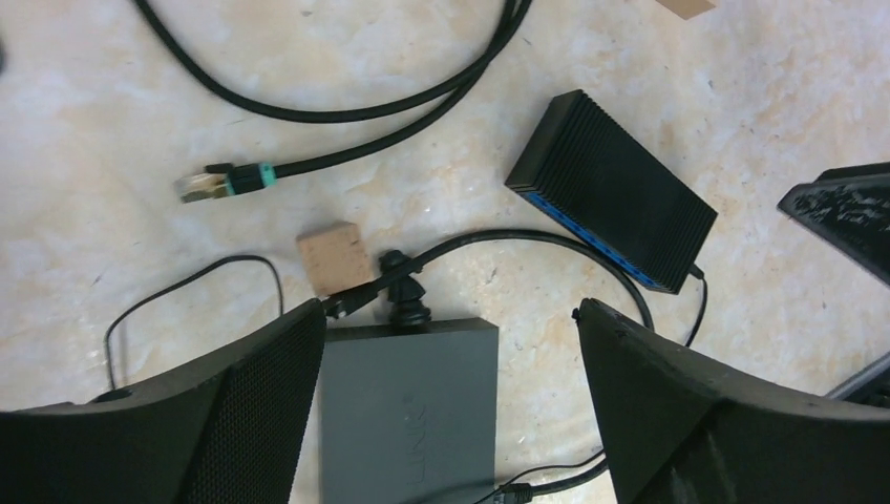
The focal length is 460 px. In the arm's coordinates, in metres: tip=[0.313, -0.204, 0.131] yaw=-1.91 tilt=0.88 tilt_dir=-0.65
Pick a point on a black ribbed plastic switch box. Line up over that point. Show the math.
Black ribbed plastic switch box: at (588, 175)
Spot straight below the gripper: (386, 280)
Offset right in the image ≈ 0.120 m
Offset up in the image ≈ 0.059 m
Image right, in the arm's axes = (cos(yaw), sin(yaw)) = (cos(-1.91), sin(-1.91)) = (-0.333, -0.943)
Image up, in the arm's axes = (-sin(yaw), cos(yaw)) = (0.943, -0.333)
Move = offset right × image right + offset up × image up = 0.120 × (-0.333, -0.943) + 0.059 × (0.943, -0.333) = (0.016, -0.133) m
Target = tip + move = (0.313, -0.204) + (0.016, -0.133) = (0.329, -0.337) m
Distance to move = √(0.016² + (-0.133)²) = 0.134 m
Lined up before the move (within 0.02 m)? 0.134 ≥ 0.02, so no
